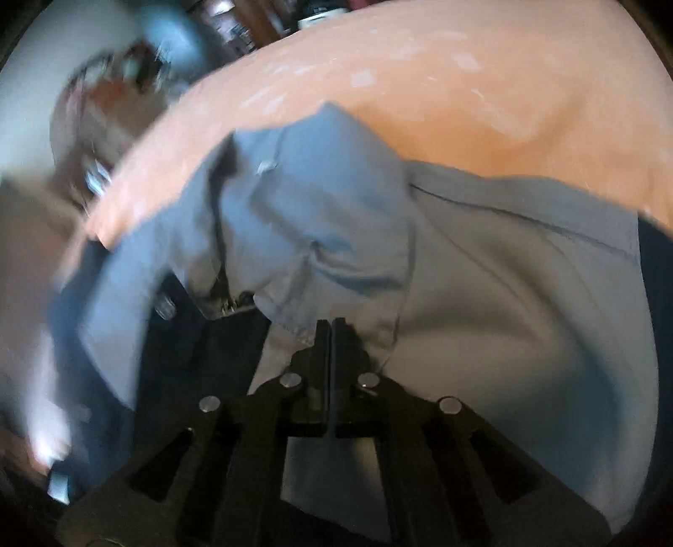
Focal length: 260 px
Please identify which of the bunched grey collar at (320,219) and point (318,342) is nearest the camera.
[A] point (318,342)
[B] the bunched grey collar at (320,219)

A

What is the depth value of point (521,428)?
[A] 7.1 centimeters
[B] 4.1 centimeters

A

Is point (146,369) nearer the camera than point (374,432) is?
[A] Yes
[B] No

B

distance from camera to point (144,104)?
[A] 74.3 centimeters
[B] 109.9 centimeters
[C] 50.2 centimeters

B

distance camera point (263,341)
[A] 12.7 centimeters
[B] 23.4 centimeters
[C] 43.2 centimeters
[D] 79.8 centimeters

A

